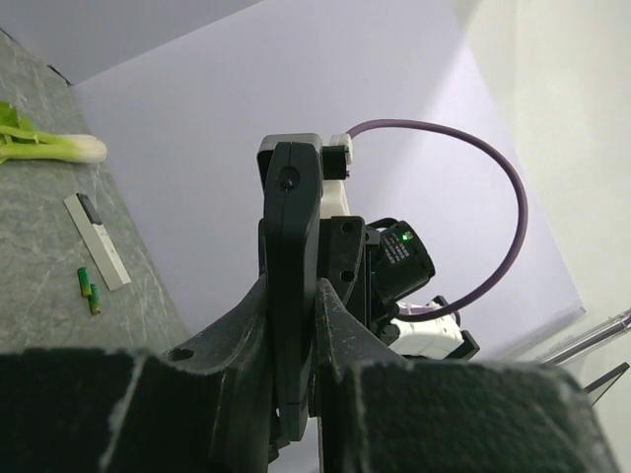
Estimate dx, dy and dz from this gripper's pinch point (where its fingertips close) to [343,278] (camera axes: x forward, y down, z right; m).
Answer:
(0.079, 0.006, 0.023)

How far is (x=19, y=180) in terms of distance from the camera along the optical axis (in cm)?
48.2

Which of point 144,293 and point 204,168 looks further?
point 204,168

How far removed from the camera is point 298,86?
2.867ft

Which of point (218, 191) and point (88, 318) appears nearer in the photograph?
point (88, 318)

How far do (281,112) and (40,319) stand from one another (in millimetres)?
632

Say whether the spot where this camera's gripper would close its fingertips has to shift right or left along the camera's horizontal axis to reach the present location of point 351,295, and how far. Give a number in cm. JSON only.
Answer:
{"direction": "right", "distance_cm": 2.9}

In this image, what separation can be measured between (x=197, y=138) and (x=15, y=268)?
52.2 cm

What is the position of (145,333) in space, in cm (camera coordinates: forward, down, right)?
(60.9, 15.0, -26.8)

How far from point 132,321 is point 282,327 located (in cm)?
56.1

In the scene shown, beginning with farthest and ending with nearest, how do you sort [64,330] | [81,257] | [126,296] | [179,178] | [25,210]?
1. [179,178]
2. [126,296]
3. [81,257]
4. [25,210]
5. [64,330]

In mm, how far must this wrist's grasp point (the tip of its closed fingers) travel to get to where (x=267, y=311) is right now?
43

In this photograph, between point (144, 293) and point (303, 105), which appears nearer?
point (144, 293)

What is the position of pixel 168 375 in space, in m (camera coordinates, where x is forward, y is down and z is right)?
(0.042, 0.015, -0.016)

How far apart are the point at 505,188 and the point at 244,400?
94.9 centimetres

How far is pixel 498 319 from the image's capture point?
903mm

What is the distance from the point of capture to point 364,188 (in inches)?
34.12

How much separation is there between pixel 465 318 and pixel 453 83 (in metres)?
0.551

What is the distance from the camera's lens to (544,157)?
0.946 m

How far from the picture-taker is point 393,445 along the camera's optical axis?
1.17 inches

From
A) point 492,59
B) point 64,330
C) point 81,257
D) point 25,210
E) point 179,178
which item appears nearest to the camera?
point 64,330

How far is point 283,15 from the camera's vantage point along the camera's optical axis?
883 mm

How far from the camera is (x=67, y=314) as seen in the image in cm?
44.7

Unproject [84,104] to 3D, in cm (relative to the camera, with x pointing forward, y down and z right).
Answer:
(84.5, -29.7, -50.9)

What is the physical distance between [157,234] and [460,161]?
0.701 m

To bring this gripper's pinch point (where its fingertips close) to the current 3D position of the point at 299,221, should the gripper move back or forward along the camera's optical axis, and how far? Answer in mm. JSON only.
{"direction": "back", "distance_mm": 57}

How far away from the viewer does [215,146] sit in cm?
85.4
